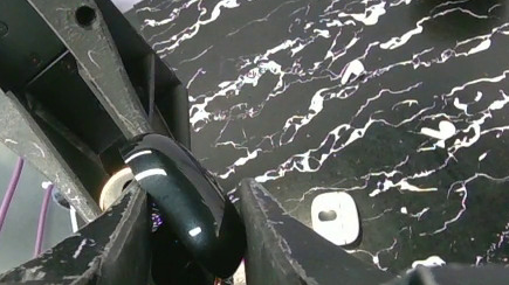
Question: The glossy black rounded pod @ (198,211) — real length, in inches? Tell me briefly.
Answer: Measured along its longest side, the glossy black rounded pod @ (198,211) is about 2.0 inches.

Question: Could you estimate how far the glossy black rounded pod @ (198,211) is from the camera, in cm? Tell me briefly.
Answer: The glossy black rounded pod @ (198,211) lies at roughly 13.0 centimeters from the camera.

